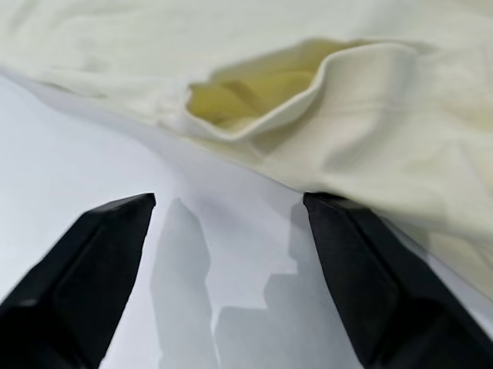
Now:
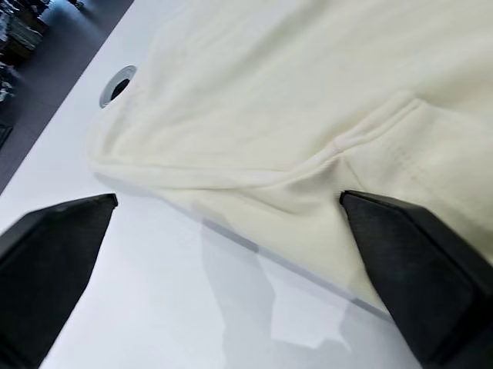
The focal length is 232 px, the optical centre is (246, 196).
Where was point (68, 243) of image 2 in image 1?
on the gripper
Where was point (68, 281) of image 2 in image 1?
on the gripper
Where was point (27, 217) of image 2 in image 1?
on the gripper
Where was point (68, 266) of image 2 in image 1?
on the gripper
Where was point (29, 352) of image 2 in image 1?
on the gripper
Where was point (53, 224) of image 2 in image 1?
on the gripper
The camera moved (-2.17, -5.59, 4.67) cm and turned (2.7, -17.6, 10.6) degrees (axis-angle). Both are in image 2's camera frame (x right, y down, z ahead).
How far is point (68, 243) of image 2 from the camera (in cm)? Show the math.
Match in image 1: it moves with the camera, so can't triangulate
Depth by eye ≈ 7.2 cm
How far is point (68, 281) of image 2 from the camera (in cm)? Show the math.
Match in image 1: it moves with the camera, so can't triangulate
Depth by eye ≈ 7.2 cm
